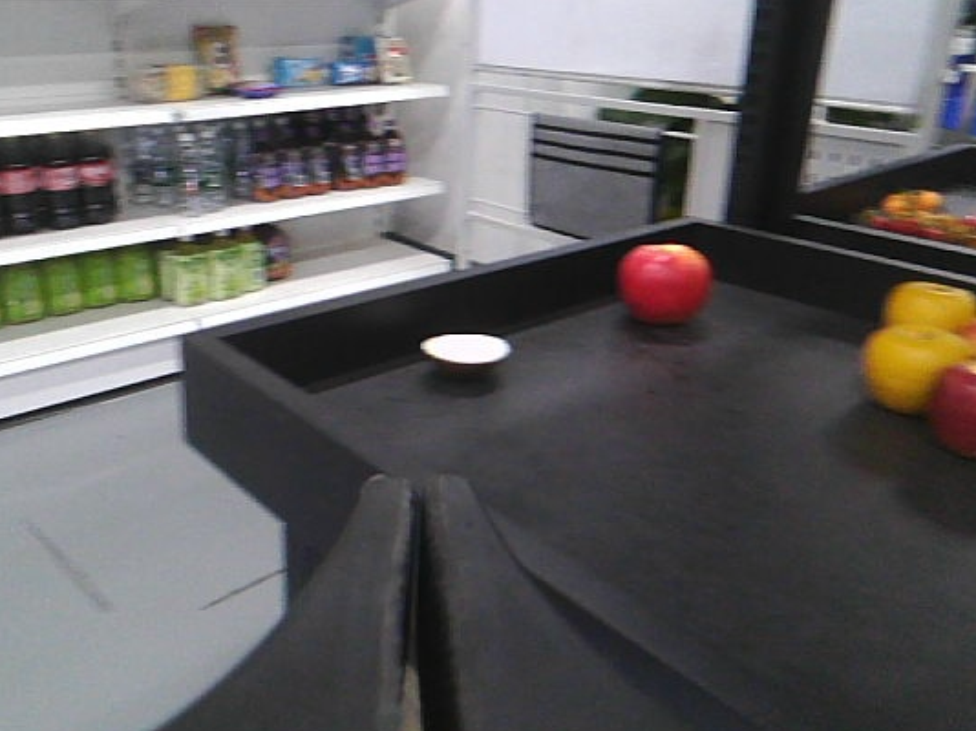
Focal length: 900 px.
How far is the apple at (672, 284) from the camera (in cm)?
96.8
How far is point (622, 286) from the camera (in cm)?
103.0
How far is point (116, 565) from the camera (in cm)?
175.1
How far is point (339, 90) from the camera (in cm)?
278.2
